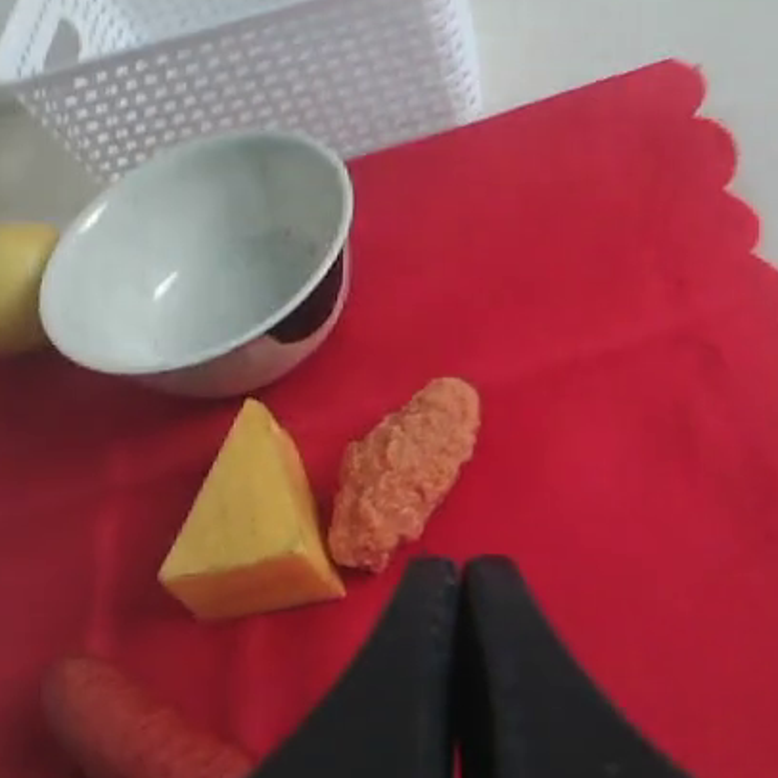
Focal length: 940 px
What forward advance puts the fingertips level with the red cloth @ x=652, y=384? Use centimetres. 20.3
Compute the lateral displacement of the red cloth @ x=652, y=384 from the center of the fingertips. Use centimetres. right by 7.0
